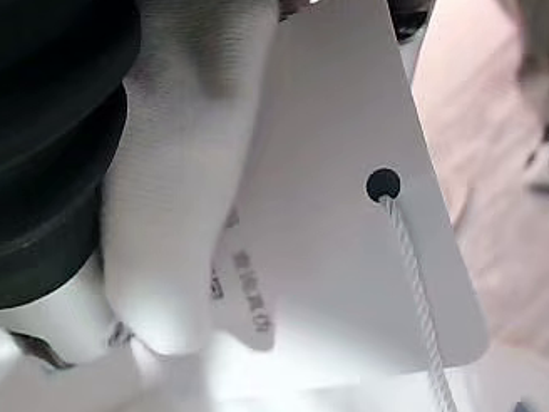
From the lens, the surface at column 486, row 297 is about 85.4 centimeters away.
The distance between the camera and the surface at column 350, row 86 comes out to 9.5 centimeters.
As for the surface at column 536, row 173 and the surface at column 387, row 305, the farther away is the surface at column 536, row 173.
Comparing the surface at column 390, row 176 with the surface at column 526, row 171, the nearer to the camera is the surface at column 390, row 176.
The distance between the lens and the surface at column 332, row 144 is 9.5 centimeters.
